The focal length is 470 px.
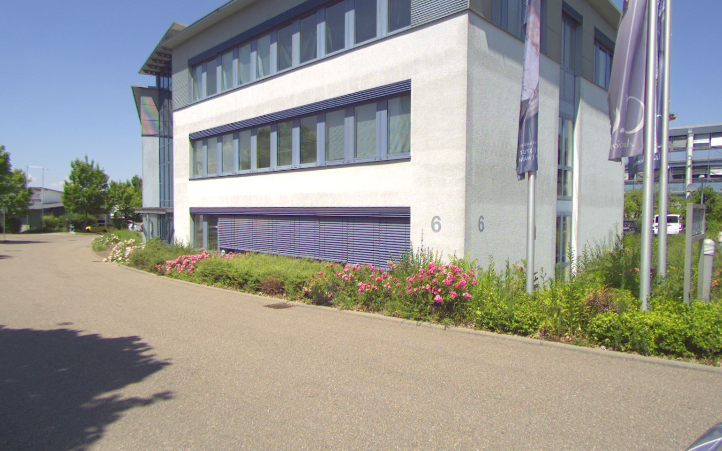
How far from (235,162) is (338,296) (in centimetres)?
1110

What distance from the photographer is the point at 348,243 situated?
14036 mm

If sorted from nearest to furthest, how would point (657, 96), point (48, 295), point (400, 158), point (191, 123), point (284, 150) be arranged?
1. point (657, 96)
2. point (48, 295)
3. point (400, 158)
4. point (284, 150)
5. point (191, 123)

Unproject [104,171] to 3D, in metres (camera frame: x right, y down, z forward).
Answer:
(-34.19, -6.90, 59.45)

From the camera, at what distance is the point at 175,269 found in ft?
44.2

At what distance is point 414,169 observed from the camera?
12.2 metres

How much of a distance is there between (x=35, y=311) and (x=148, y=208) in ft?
59.1

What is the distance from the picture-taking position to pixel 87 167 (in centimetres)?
5838

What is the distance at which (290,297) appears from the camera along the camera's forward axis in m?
9.47

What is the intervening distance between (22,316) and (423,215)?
28.8 ft

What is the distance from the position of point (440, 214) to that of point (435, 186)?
676mm

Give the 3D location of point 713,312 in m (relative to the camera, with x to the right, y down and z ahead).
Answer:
(4.24, 1.01, 6.00)

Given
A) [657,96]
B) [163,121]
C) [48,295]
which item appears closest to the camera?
[657,96]

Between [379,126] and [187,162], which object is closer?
[379,126]

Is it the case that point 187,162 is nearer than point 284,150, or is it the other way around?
point 284,150

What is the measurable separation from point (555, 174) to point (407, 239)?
5.79 meters

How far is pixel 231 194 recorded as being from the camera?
18.1 m

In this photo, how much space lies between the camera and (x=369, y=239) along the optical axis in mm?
13431

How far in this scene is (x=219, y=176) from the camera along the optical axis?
18713mm

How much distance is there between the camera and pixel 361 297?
8655 millimetres

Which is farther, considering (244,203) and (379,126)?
(244,203)

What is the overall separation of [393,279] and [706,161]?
52.2 metres

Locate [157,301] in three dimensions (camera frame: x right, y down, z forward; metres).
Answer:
(-4.14, 1.48, 9.15)
